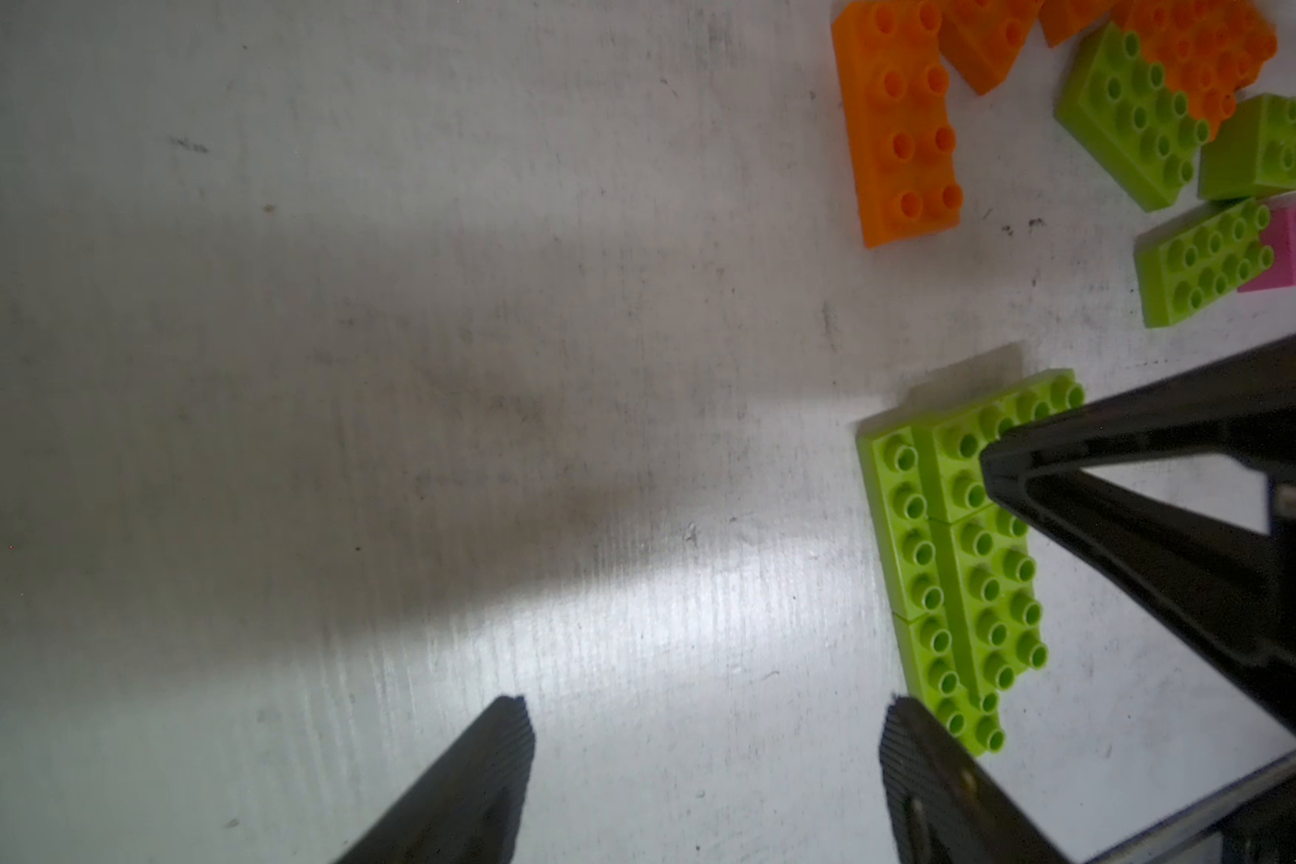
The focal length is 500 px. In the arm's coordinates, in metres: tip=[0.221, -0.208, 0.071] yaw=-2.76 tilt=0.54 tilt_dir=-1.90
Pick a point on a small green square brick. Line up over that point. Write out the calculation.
Small green square brick: pixel (1260, 158)
Spot straight below the gripper: (636, 606)
Offset right in the picture ≈ 0.242 m
Offset up in the picture ≈ 0.146 m
Picture right, in the arm's axes = (cos(yaw), sin(yaw)) = (cos(-2.76), sin(-2.76)) = (-0.928, -0.372)
Picture up, in the arm's axes = (-sin(yaw), cos(yaw)) = (0.372, -0.928)
Move = offset right * picture right + offset up * picture up = 0.242 * (-0.928, -0.372) + 0.146 * (0.372, -0.928) = (-0.170, -0.226) m
Goal = tip + move = (0.221, -0.208) + (-0.170, -0.226) = (0.051, -0.434) m
Distance to move = sqrt((-0.170)^2 + (-0.226)^2) = 0.283 m
Lined up already (within 0.02 m)? 0.283 >= 0.02, so no
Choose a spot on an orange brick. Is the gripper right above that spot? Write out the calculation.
Orange brick: pixel (885, 35)
Spot straight below the gripper: (636, 606)
Offset right in the picture ≈ 0.069 m
Offset up in the picture ≈ 0.156 m
Picture right, in the arm's axes = (cos(yaw), sin(yaw)) = (cos(-2.76), sin(-2.76)) = (-0.928, -0.372)
Picture up, in the arm's axes = (-sin(yaw), cos(yaw)) = (0.372, -0.928)
Move = offset right * picture right + offset up * picture up = 0.069 * (-0.928, -0.372) + 0.156 * (0.372, -0.928) = (-0.006, -0.170) m
Goal = tip + move = (0.221, -0.208) + (-0.006, -0.170) = (0.215, -0.378) m
Distance to move = sqrt((-0.006)^2 + (-0.170)^2) = 0.170 m
Lined up (within 0.02 m)? 0.170 >= 0.02, so no
